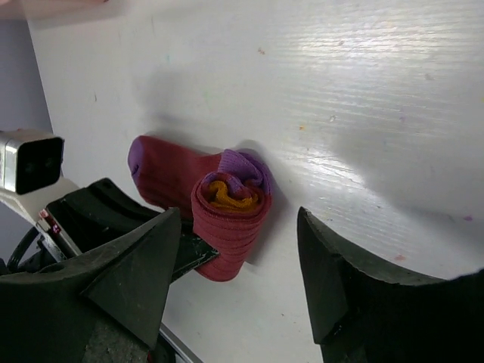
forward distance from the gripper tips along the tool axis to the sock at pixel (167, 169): 4.0 inches
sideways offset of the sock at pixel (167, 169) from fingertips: Left by 2.8 inches
